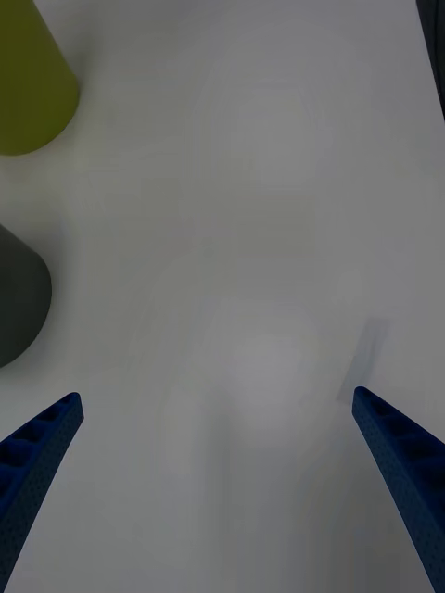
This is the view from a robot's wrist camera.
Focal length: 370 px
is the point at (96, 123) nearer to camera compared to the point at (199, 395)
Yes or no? no
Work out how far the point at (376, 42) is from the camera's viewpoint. The point at (376, 42) sits about 43.5 centimeters away.
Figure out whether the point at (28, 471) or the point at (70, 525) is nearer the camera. The point at (28, 471) is the nearer one.
